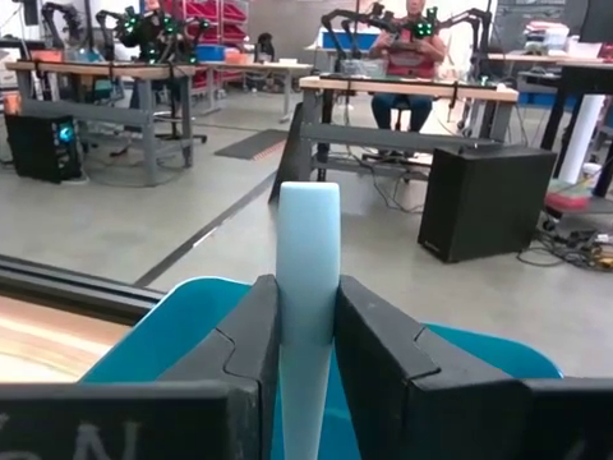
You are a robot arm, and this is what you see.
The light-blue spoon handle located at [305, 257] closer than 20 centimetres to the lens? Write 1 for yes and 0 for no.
1
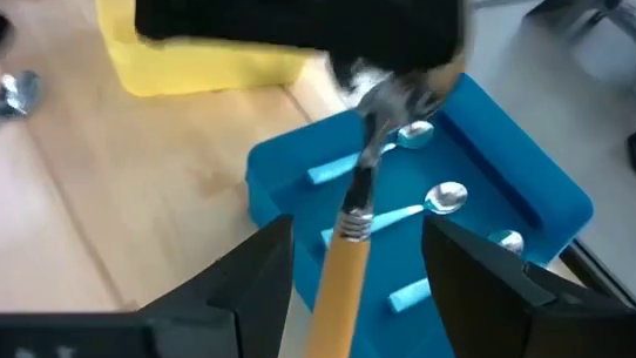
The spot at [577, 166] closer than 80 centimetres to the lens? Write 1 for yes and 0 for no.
0
